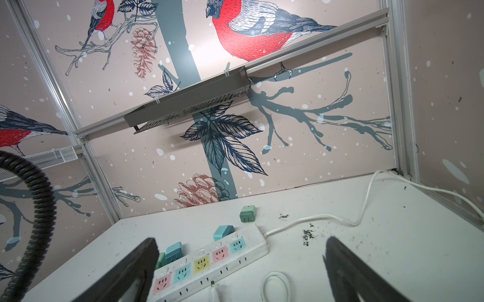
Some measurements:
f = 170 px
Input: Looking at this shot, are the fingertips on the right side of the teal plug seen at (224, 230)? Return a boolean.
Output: True
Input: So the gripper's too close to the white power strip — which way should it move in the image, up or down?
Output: up
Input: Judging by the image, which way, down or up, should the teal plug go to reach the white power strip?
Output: down
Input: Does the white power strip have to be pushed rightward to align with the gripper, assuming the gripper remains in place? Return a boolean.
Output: True
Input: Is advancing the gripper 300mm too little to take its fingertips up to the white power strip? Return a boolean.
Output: False
